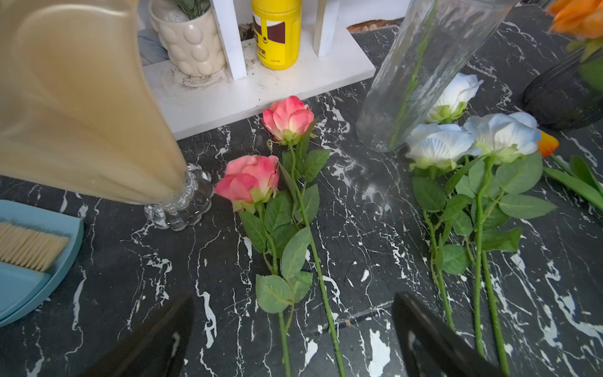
(1) Is the stem at pixel column 493, row 299 sitting left or right of the fingertips? Answer in JSON.
Solution: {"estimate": "right"}
(2) With 10 inches more along my pointing direction, would I still be short of the pink rose at pixel column 248, row 185? Answer in JSON.
Solution: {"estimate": false}
(3) Along the gripper's pointing direction, how far is the fingertip plane from the stem at pixel column 493, row 299? Use inches. Answer in JSON.
Solution: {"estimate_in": 4.0}
(4) Say whether the arm needs to shift left or right to align with the pink rose at pixel column 248, row 185. Answer in JSON.
Solution: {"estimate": "left"}
